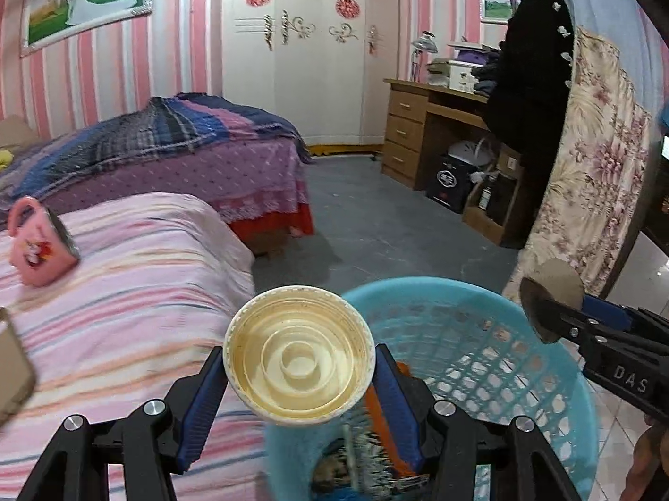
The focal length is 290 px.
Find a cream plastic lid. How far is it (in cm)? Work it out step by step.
Position in the image: (297, 348)
Endpoints: (223, 355), (374, 355)
Span in the image = 374 - 223 = 151 px
True span ≈ 5.9 cm
Distance from the camera = focal length · true span / span in the image = 290 · 5.9 / 151 = 11.3 cm
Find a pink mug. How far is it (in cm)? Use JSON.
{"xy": [55, 259], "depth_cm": 22.5}
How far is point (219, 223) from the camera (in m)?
0.455
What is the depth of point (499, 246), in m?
1.274
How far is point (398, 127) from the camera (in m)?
1.727
